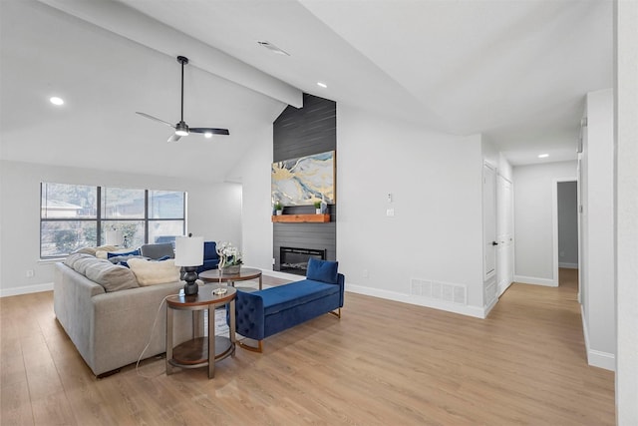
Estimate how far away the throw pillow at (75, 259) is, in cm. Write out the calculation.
Edge pixels: (63, 262), (96, 258)
Actual span ≈ 41.3 cm
Apparent span = √((96 − 63)² + (262 − 258)²) = 33 px
Focal length ≈ 290 px
Distance from the camera = focal length × actual span ÷ apparent span = 290 × 41.3 ÷ 33 = 362.9 cm
